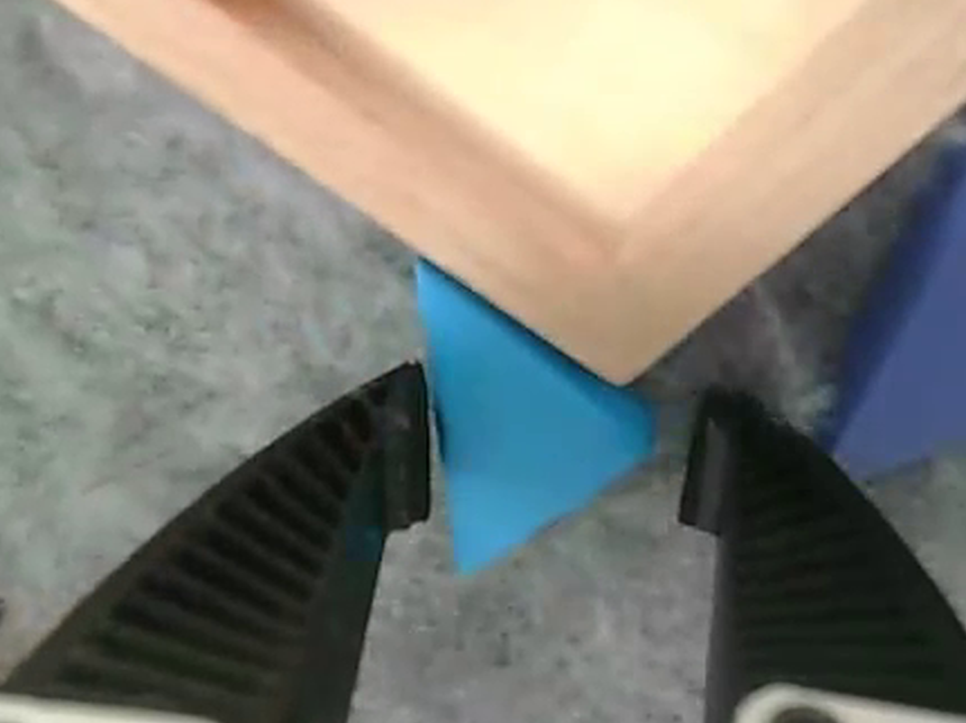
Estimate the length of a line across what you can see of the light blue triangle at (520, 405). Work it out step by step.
True size ≈ 2.4 cm
Edge pixels: (437, 417), (629, 390)
Size in the image = √((629 − 437)² + (417 − 390)²) = 194 px
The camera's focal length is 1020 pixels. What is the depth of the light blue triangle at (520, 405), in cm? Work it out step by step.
Depth = focal length × true size ÷ size in the image = 1020 × 2.4 ÷ 194 = 12.6 cm
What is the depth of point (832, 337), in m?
0.119
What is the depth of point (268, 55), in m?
0.100
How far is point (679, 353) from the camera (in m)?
0.122
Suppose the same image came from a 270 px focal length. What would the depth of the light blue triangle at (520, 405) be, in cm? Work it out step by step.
Depth = focal length × true size ÷ size in the image = 270 × 2.4 ÷ 194 = 3.3 cm
